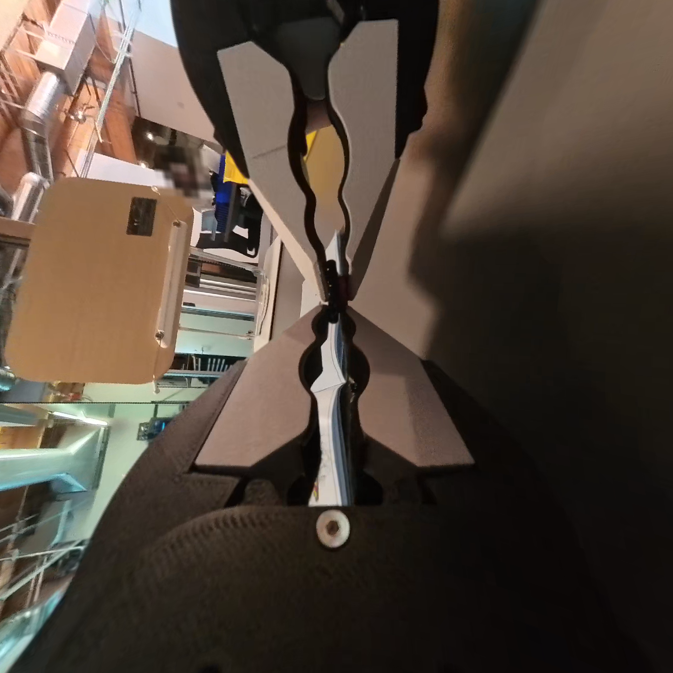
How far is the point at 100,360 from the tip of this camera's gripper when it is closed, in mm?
473

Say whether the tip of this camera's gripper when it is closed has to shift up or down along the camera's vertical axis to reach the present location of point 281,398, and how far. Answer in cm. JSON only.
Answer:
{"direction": "down", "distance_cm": 3.3}

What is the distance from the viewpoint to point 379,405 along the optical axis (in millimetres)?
79

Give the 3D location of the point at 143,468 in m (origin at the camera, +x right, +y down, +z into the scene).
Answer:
(-0.043, 0.030, 0.063)

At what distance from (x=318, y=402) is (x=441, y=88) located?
215 mm

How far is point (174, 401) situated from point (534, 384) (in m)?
5.715

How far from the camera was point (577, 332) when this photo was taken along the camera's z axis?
0.083m

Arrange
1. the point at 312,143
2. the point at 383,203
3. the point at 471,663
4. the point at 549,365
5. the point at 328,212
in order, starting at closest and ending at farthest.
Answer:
1. the point at 471,663
2. the point at 549,365
3. the point at 383,203
4. the point at 328,212
5. the point at 312,143

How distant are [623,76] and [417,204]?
0.086 m

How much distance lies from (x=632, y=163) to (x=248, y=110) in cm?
12.4

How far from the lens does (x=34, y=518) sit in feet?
13.517

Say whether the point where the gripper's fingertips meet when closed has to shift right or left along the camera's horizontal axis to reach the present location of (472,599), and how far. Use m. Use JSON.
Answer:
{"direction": "right", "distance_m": 0.020}

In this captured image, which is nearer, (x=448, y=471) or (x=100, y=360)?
(x=448, y=471)

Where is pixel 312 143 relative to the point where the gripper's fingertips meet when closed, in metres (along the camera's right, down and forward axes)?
(-0.033, -0.241, 0.223)

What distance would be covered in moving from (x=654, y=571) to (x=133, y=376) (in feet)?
1.790

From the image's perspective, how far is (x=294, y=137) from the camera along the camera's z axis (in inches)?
4.58

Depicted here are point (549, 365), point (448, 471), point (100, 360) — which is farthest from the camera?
point (100, 360)

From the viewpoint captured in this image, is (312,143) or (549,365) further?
(312,143)

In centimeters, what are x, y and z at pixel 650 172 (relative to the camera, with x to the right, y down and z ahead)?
(8.0, -4.2, 7.2)

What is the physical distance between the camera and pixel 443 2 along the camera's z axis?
158 mm

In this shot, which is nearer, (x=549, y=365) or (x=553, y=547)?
(x=553, y=547)

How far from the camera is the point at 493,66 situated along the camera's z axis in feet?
0.398

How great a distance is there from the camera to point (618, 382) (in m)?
0.073

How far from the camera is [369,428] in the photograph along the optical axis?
7.3 cm

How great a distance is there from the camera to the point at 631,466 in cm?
6.9

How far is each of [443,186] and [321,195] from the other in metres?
0.210

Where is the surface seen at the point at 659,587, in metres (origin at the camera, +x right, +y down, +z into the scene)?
(0.072, 0.056, 0.063)
